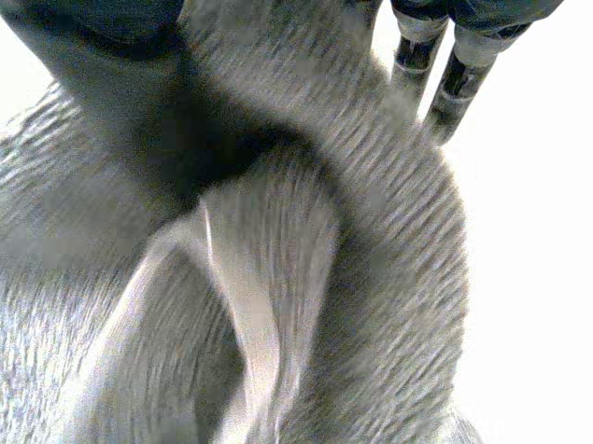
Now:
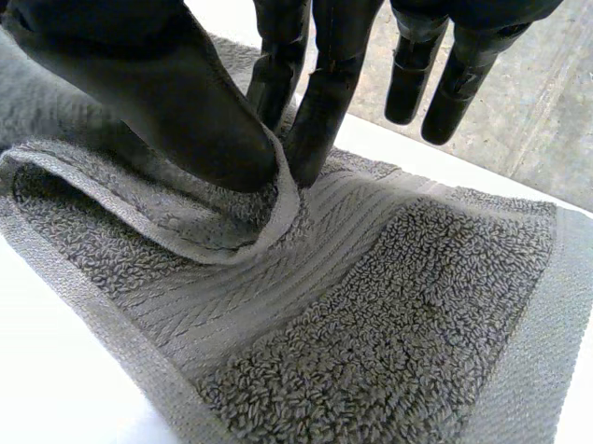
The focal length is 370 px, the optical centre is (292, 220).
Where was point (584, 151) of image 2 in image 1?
out of view
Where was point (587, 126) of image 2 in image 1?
out of view
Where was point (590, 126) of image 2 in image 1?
out of view
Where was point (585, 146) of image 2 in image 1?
out of view
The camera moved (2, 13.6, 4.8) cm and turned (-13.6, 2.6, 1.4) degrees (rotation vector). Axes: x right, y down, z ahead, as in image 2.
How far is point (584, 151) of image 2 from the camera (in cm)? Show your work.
In image 1: out of view, so can't triangulate
Depth ≈ 45.9 cm
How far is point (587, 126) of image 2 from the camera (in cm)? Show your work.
In image 1: out of view, so can't triangulate
Depth ≈ 45.3 cm
